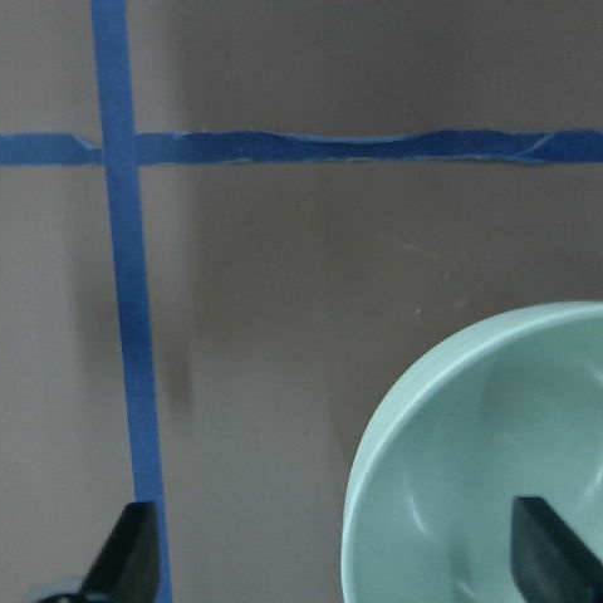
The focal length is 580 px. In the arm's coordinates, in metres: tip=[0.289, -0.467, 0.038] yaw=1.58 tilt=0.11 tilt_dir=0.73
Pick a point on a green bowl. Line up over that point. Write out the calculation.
Green bowl: at (554, 401)
Spot straight below the gripper: (314, 447)
Offset right in the picture ≈ 0.079 m
Offset up in the picture ≈ 0.017 m
Picture right, in the arm's axes = (cos(yaw), sin(yaw)) = (cos(1.58), sin(1.58)) = (-0.009, 1.000)
Picture up, in the arm's axes = (-sin(yaw), cos(yaw)) = (-1.000, -0.009)
Move = offset right · picture right + offset up · picture up = 0.079 · (-0.009, 1.000) + 0.017 · (-1.000, -0.009) = (-0.018, 0.079) m
Target = tip + move = (0.289, -0.467) + (-0.018, 0.079) = (0.271, -0.388) m
Distance to move = √((-0.018)² + 0.079²) = 0.081 m
Lined up already (within 0.02 m)? 0.081 ≥ 0.02, so no
